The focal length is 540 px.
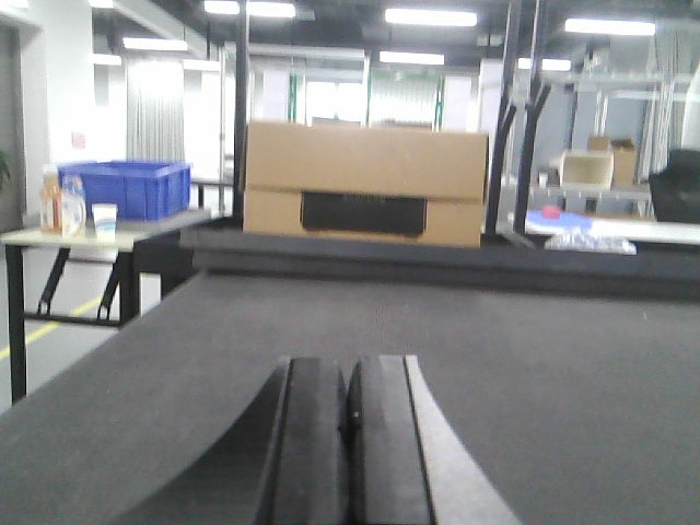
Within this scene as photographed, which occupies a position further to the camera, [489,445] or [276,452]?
[489,445]

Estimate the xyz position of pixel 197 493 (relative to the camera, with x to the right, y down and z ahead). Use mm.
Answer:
(-19, 34, 72)

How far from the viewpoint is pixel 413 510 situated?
74 mm

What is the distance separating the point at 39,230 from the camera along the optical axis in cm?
165.4

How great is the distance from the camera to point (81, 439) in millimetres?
441

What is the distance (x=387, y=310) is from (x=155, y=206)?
0.769m

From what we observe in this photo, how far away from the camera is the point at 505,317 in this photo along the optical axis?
83.5cm

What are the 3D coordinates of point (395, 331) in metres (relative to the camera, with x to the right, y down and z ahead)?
(0.078, 0.127, 0.733)

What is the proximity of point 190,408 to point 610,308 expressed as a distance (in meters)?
0.723

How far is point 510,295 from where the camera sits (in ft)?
3.179

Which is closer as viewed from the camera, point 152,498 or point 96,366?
point 152,498

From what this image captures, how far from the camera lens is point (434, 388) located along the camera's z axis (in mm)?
566

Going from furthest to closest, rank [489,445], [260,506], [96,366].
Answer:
1. [96,366]
2. [489,445]
3. [260,506]

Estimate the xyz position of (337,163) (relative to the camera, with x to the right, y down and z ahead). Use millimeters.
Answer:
(-1, -134, 963)

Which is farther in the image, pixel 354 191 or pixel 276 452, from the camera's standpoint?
pixel 354 191

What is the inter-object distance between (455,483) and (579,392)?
566 millimetres

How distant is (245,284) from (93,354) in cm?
35.7

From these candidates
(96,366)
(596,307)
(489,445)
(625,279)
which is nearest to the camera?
(489,445)

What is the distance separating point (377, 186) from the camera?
96.2 cm

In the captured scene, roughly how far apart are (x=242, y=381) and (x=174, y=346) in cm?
13.3

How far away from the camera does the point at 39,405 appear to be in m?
0.491

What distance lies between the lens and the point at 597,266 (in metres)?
1.028

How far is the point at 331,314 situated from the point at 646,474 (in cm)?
45.7
